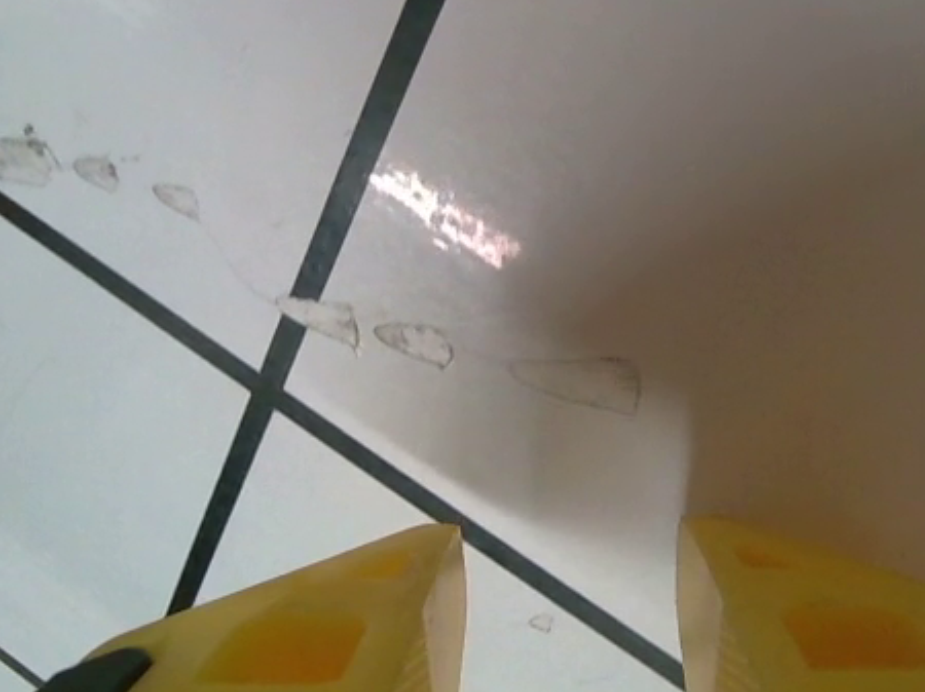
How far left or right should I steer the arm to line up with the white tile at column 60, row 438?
Left 8.1 cm.

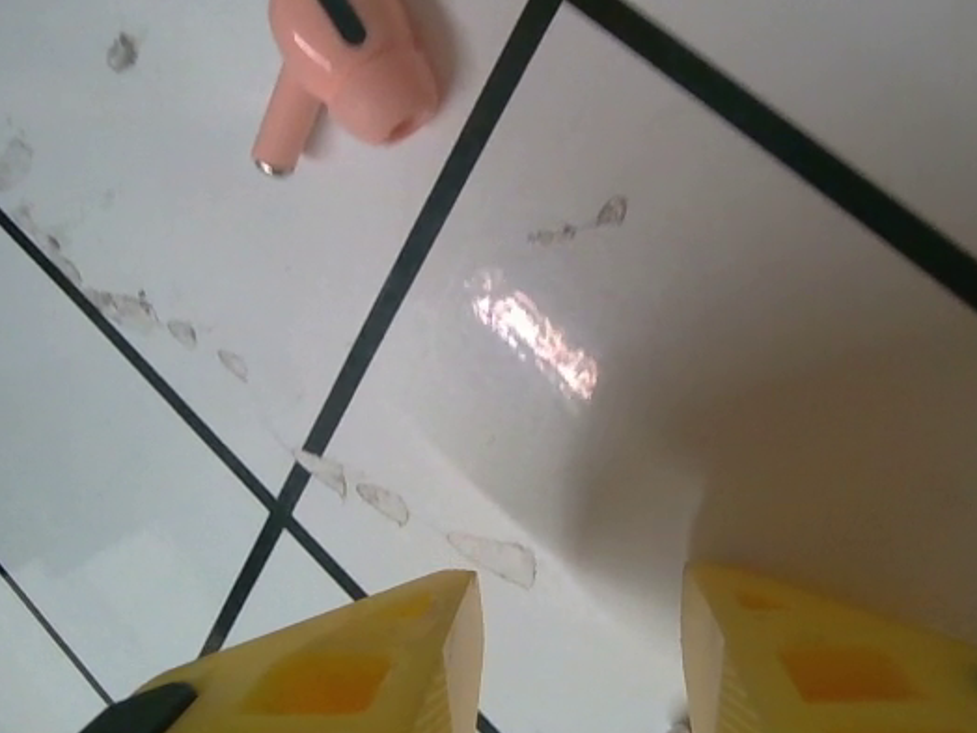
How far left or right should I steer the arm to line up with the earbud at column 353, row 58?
Left 2.6 cm.

